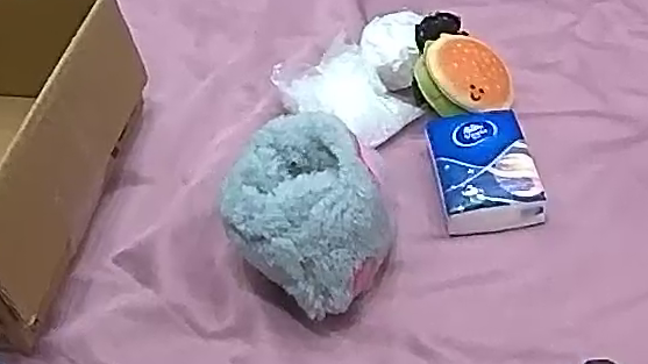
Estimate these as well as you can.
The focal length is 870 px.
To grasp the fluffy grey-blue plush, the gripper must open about 0.082 m.
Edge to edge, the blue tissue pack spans 0.052 m.
